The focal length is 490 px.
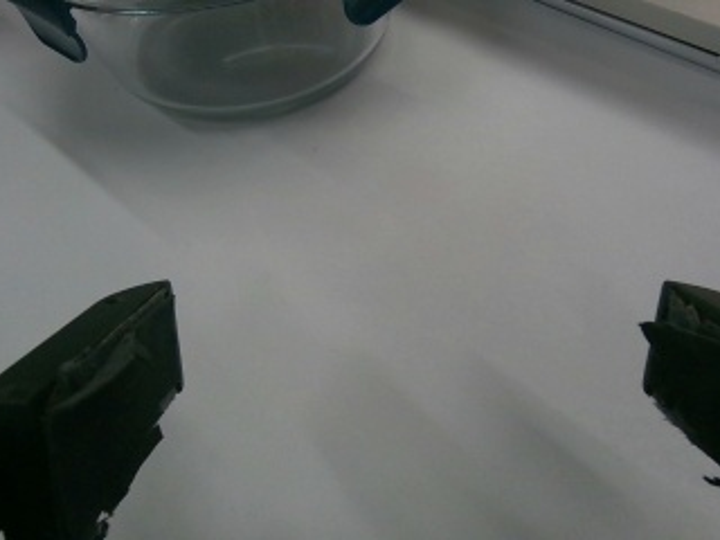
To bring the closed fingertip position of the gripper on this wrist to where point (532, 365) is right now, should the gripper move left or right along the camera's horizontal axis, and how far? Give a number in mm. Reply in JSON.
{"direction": "right", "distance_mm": 36}

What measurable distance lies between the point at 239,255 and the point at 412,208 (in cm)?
6.0

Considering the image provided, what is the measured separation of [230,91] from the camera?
0.677ft

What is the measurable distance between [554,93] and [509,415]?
13.2 cm

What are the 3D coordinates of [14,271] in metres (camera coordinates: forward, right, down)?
(0.163, -0.115, 0.000)

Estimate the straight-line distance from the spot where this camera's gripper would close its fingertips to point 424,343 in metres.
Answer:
0.032

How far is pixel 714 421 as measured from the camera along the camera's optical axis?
2.88 inches

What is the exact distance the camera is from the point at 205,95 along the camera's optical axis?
8.08 inches

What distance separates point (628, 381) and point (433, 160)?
0.096m

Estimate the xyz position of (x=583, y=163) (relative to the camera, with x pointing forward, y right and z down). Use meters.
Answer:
(0.171, 0.079, -0.038)

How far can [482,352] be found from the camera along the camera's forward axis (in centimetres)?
13.6

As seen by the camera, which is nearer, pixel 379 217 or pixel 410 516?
pixel 410 516

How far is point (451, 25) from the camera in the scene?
22.2 centimetres

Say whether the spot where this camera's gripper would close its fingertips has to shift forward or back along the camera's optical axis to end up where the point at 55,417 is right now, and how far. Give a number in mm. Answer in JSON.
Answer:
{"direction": "back", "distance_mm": 56}

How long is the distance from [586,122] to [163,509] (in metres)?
0.187

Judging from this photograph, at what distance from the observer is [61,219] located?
174 mm

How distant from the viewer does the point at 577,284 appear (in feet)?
0.478

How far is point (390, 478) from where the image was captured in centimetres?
12.1

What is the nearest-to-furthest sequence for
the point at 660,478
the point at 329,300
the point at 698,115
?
the point at 660,478 < the point at 329,300 < the point at 698,115

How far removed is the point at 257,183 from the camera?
177 millimetres

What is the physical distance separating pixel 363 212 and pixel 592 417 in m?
0.092

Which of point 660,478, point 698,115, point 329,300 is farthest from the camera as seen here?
point 698,115

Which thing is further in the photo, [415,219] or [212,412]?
[415,219]

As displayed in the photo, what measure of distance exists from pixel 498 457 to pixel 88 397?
0.096 m

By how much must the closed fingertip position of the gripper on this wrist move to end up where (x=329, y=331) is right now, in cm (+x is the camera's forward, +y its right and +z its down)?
(3.1, -2.0, 1.2)

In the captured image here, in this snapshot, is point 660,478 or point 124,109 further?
point 124,109

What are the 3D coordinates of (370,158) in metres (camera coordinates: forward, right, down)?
(0.180, 0.004, -0.041)
